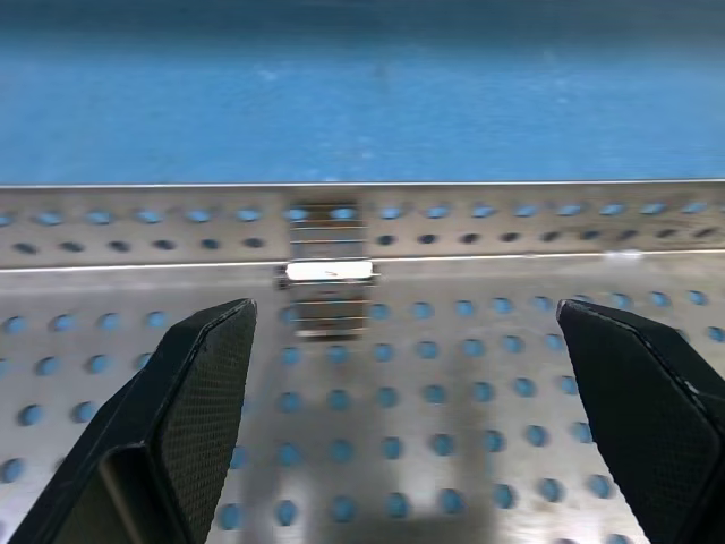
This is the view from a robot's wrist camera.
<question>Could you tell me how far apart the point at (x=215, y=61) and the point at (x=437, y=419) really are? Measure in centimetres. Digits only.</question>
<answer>18.8</answer>
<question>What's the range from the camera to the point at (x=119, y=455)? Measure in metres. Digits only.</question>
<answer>0.055</answer>
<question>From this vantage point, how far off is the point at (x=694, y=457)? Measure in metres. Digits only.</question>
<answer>0.060</answer>
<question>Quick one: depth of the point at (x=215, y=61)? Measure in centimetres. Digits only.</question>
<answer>21.2</answer>
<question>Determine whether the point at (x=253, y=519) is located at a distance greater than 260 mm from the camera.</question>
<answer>Nope</answer>
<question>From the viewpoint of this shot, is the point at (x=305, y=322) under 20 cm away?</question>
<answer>Yep</answer>
